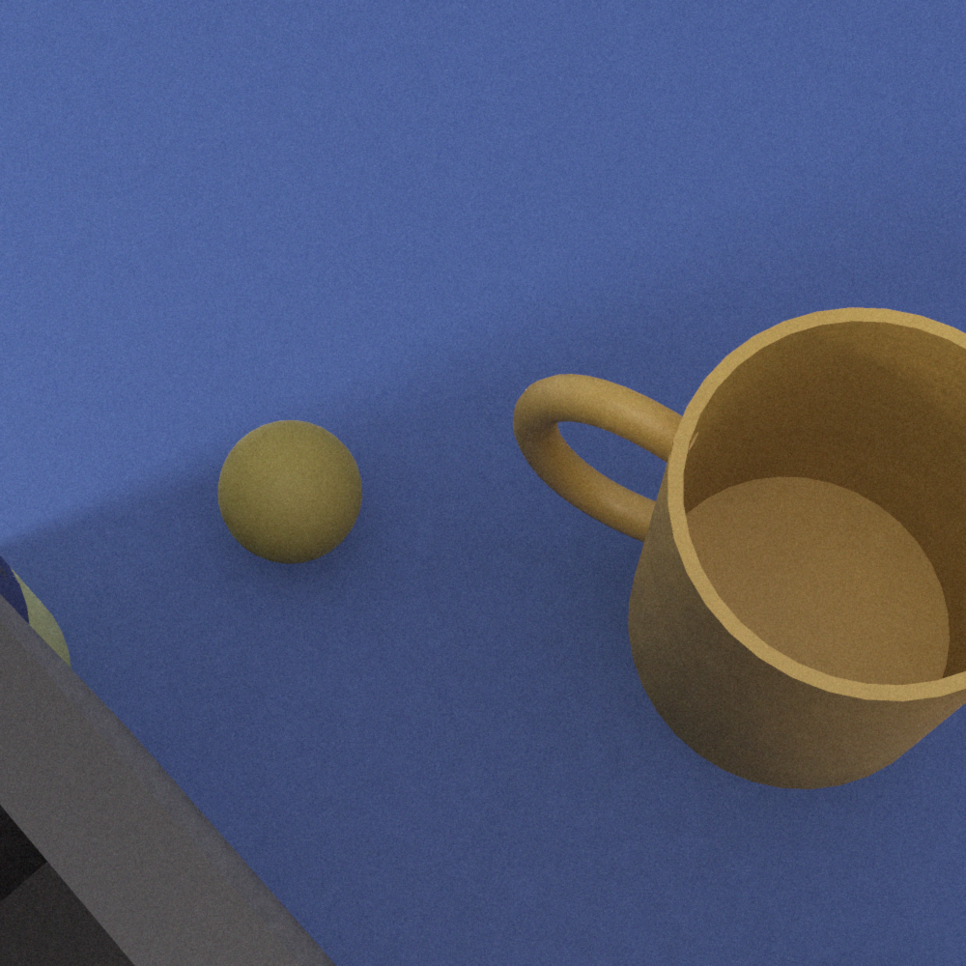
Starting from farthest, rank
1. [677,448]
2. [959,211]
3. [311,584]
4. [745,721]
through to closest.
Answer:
[959,211], [311,584], [745,721], [677,448]

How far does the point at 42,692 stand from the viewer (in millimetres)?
177

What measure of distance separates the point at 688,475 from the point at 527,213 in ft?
0.348

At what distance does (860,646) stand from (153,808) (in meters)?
0.260

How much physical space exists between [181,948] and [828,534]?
271 mm

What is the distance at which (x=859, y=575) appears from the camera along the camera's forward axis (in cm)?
40.7

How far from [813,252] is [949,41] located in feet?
0.257

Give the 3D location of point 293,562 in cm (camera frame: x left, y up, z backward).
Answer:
(4.5, -1.9, -39.7)

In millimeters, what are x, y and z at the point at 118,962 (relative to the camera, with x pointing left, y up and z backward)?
(82, -108, -377)

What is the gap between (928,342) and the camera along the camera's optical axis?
335 millimetres

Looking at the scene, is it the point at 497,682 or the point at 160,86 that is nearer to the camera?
the point at 497,682

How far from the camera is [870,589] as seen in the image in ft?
1.331

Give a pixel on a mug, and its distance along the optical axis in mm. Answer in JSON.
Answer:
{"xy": [790, 541], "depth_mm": 410}

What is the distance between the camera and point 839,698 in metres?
0.310

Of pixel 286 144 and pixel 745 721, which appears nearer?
pixel 745 721

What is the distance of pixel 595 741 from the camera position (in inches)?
15.63

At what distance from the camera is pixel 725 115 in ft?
1.498

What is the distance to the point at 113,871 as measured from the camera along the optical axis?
0.559 ft
